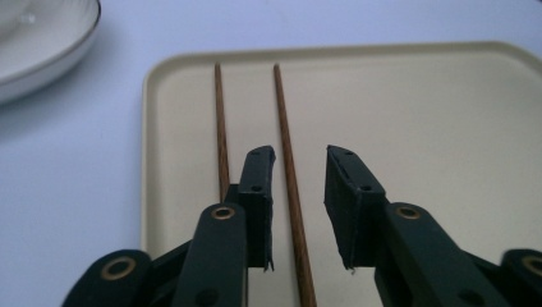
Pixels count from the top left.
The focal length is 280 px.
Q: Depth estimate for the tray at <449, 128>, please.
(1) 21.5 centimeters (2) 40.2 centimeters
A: (1) 21.5 centimeters
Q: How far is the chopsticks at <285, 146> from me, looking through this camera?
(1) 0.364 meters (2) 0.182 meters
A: (2) 0.182 meters
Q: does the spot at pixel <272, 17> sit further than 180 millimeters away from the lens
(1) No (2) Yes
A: (2) Yes
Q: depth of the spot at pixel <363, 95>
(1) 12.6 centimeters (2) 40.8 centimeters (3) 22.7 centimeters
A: (3) 22.7 centimeters
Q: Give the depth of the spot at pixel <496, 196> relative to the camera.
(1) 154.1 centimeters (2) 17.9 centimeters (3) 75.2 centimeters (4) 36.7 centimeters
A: (2) 17.9 centimeters
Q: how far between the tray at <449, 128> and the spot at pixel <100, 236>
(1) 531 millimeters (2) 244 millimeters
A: (2) 244 millimeters
